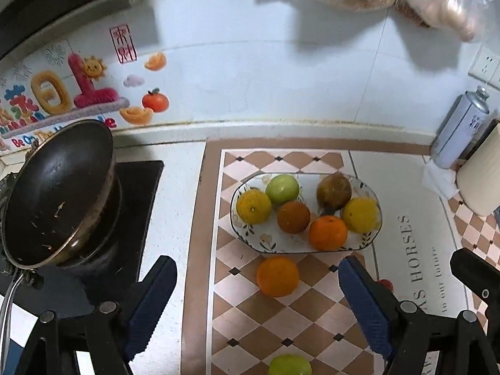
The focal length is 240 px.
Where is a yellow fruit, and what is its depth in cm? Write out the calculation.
Position in the image: (253, 206)
Opposite edges: (248, 190), (259, 223)
Size in the image = √((259 − 248)² + (223 − 190)²) = 35 px
Actual size ≈ 5.6 cm
Depth = focal length × actual size / size in the image = 240 × 5.6 / 35 = 38.4 cm
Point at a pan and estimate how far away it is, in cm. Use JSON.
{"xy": [56, 200], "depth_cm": 37.5}
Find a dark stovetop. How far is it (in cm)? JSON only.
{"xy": [70, 292], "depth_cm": 33.0}
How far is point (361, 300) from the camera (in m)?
0.086
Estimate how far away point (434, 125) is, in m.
0.483
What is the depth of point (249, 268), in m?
0.377
